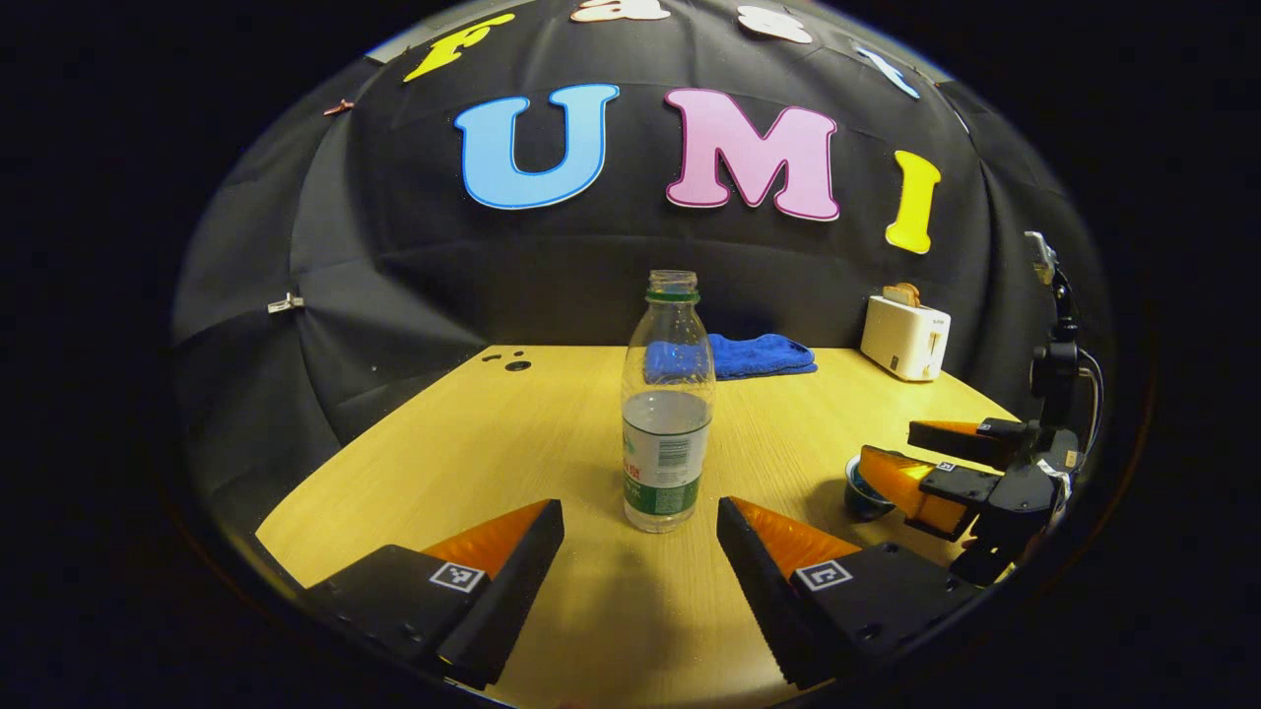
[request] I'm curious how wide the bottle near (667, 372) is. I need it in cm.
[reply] Around 5.7 cm across.
